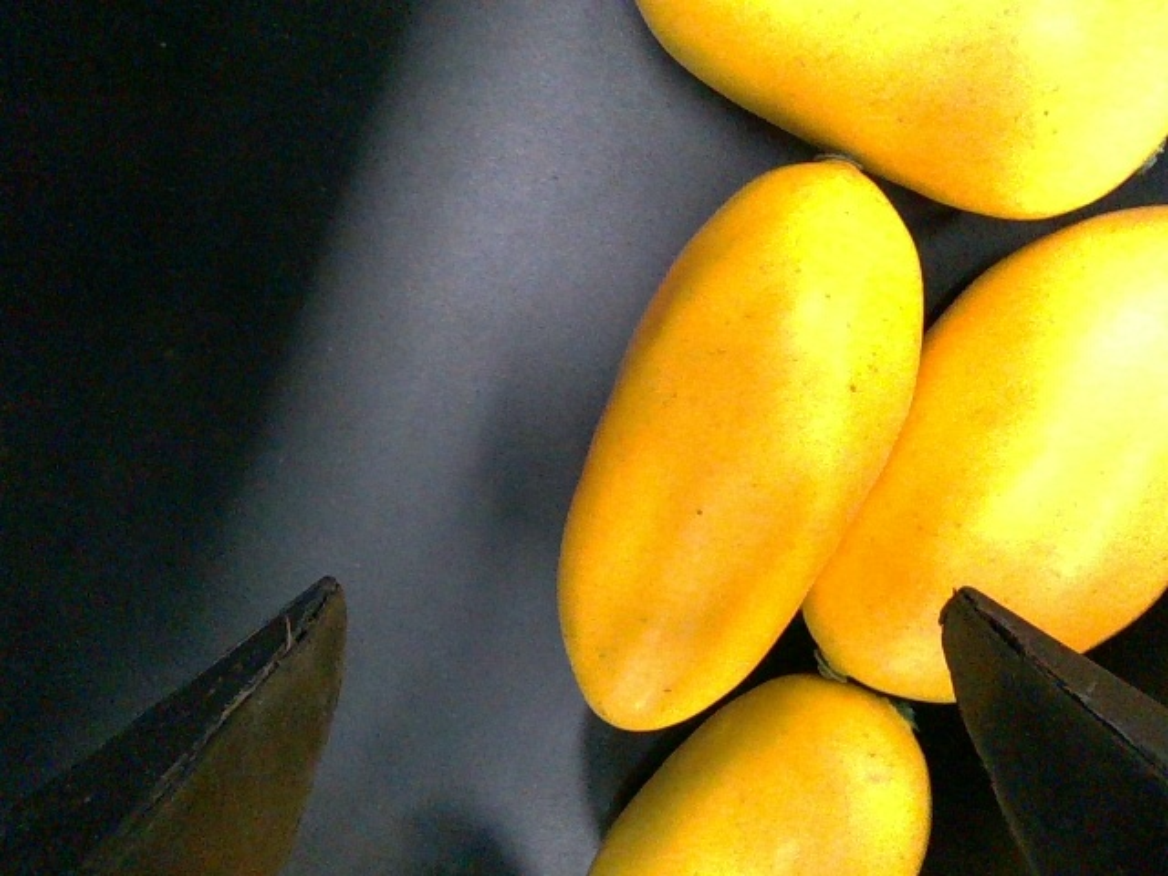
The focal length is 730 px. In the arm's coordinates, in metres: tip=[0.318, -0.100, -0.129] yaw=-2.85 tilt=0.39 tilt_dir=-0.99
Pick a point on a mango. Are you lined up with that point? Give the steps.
Mango: pixel (747, 440)
Where the gripper would land: (647, 549)
Gap right in the picture: about 0.016 m
Gap up in the picture: about 0.021 m
Picture right, in the arm's axes = (cos(yaw), sin(yaw)) = (cos(-2.85), sin(-2.85)) = (-0.958, -0.287)
Picture up, in the arm's axes = (-sin(yaw), cos(yaw)) = (0.287, -0.958)
Move = gap right * picture right + gap up * picture up = 0.016 * (-0.958, -0.287) + 0.021 * (0.287, -0.958) = (-0.009, -0.025) m
Goal = tip + move = (0.318, -0.100) + (-0.009, -0.025) = (0.309, -0.125) m
Distance to move = sqrt((-0.009)^2 + (-0.025)^2) = 0.027 m
Lined up (within 0.02 m)? 0.027 >= 0.02, so no
